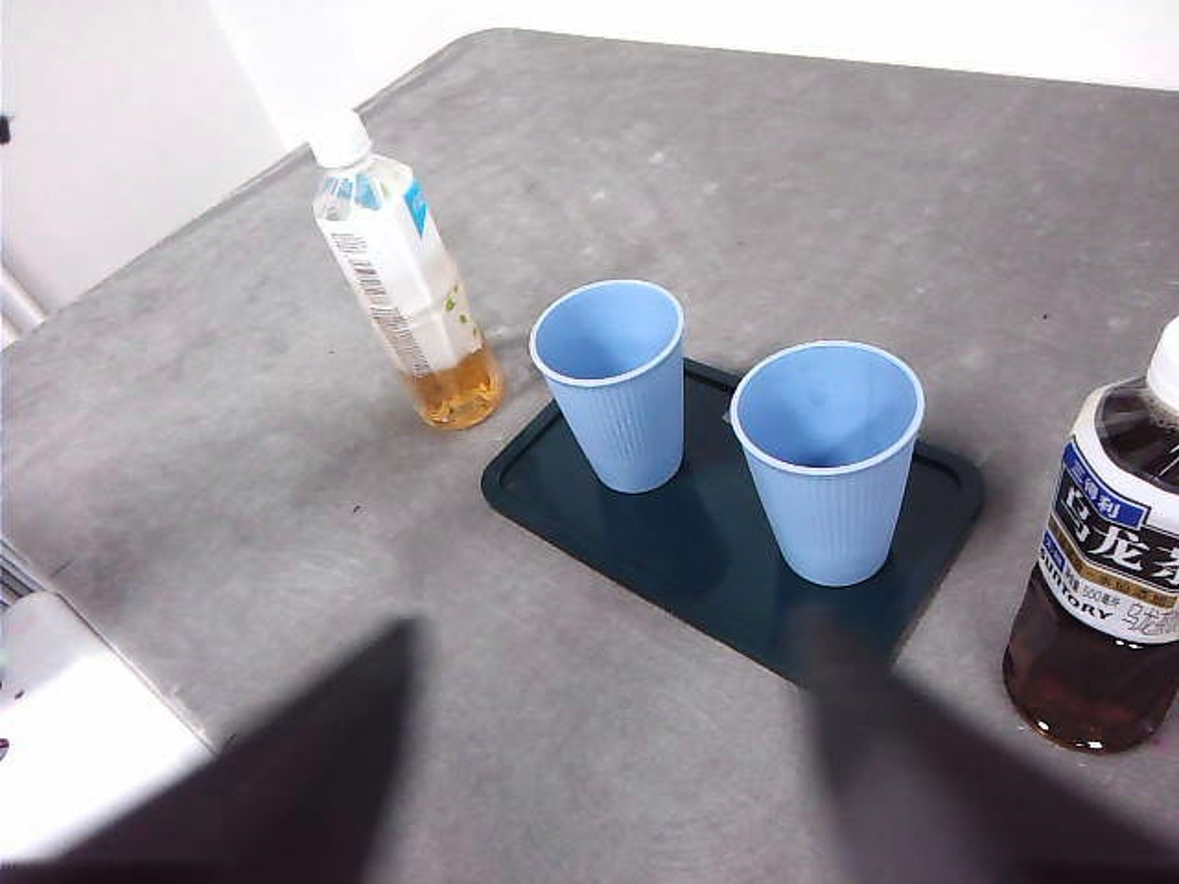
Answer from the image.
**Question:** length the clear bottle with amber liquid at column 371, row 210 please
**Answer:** 21.0 cm

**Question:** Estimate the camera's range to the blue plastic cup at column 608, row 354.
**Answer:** 48.6 cm

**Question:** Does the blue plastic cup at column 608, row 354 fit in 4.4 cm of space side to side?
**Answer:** no

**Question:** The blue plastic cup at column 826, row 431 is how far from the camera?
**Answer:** 43.0 cm

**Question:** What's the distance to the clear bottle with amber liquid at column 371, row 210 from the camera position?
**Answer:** 45.9 cm

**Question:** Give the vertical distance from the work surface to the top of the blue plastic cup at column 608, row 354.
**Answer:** 10.6 cm

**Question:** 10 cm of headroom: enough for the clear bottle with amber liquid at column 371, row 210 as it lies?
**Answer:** no

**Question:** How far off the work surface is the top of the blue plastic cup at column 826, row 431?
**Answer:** 10.8 cm

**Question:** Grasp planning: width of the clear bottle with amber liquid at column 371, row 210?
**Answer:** 5.9 cm

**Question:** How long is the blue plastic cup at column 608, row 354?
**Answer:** 11.7 cm

